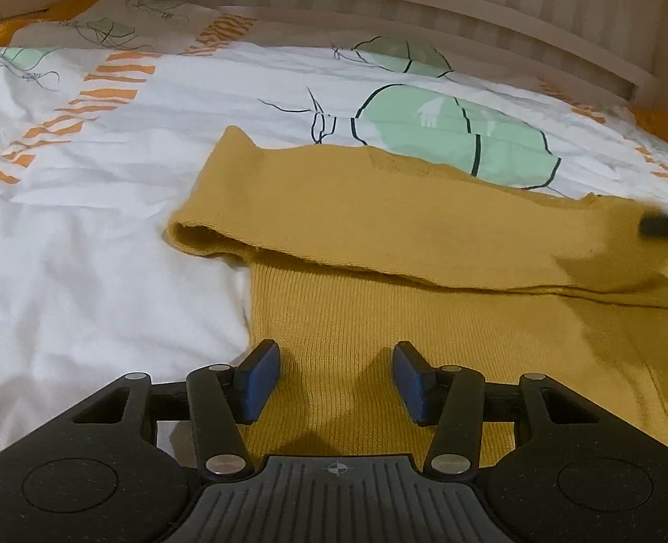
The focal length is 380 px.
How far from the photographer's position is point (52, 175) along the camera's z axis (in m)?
0.211

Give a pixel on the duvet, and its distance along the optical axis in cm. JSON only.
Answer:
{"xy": [85, 256], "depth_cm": 15.7}

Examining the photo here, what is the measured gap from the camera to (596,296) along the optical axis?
18.2cm

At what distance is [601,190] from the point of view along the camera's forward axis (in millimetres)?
334

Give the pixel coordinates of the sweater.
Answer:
(392,332)

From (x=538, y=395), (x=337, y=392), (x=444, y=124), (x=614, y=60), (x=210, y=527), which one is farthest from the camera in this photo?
(x=614, y=60)

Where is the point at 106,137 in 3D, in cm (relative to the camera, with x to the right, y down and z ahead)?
(-19.4, -11.3, 26.8)

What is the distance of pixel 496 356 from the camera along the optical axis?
14.7 centimetres

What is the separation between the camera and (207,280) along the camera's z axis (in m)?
0.162

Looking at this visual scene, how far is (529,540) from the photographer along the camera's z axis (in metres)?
0.040

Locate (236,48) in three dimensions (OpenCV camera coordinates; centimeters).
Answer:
(-18.9, -42.7, 62.6)

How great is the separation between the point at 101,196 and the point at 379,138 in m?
0.259

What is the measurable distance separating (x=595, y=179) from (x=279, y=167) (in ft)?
1.123

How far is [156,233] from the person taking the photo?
17.8 centimetres

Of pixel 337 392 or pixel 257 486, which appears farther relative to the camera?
pixel 337 392

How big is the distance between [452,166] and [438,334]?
223 millimetres

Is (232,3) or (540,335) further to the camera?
(232,3)

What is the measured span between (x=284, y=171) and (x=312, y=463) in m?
0.209

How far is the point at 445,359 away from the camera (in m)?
0.144
